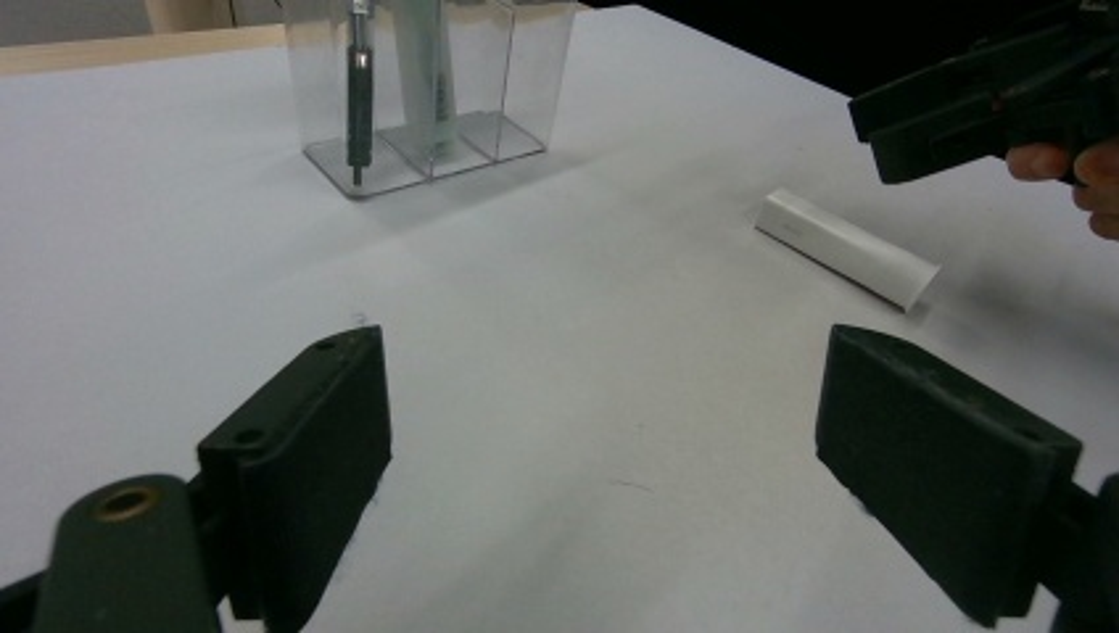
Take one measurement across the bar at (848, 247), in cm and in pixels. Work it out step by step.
Real size ≈ 2.5 cm
Edge pixels: (836, 272), (859, 227)
Size in the image = √((859 - 836)² + (272 - 227)²) = 51 px
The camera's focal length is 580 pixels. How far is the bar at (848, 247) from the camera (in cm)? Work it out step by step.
Depth = focal length × real size / size in the image = 580 × 2.5 / 51 = 28.4 cm
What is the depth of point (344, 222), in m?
0.26
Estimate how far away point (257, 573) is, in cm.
6.6
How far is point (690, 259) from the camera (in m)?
0.28
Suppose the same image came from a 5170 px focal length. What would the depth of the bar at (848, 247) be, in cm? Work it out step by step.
Depth = focal length × real size / size in the image = 5170 × 2.5 / 51 = 253.4 cm
